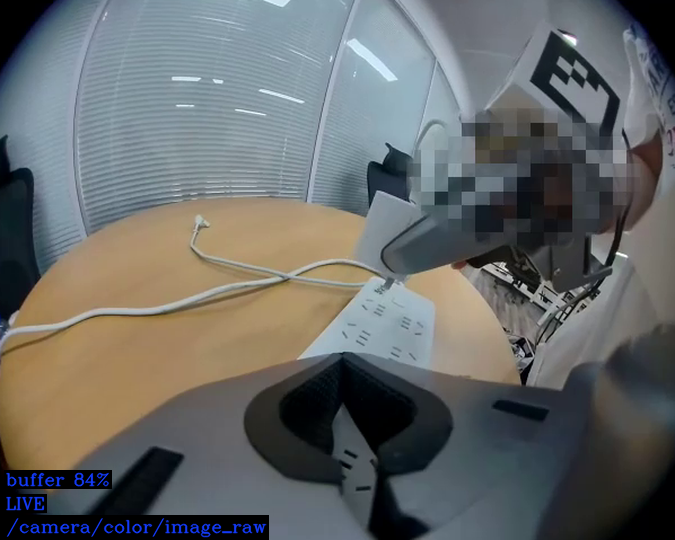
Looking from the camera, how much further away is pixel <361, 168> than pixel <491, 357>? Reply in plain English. Around 90.2 cm deeper.
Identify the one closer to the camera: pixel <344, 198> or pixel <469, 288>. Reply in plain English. Pixel <469, 288>, I think.
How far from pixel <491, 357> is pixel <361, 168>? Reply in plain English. The distance is about 120.8 cm.
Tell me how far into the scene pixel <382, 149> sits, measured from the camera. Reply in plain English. The depth is 107.5 cm.
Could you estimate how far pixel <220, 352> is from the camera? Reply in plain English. Maybe 10.9 cm.
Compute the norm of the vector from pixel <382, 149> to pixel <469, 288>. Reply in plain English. I'd say 120.1 cm.
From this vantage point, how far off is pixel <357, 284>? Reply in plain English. It's 22.4 cm away.
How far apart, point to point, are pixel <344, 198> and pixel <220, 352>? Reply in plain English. roughly 114.4 cm
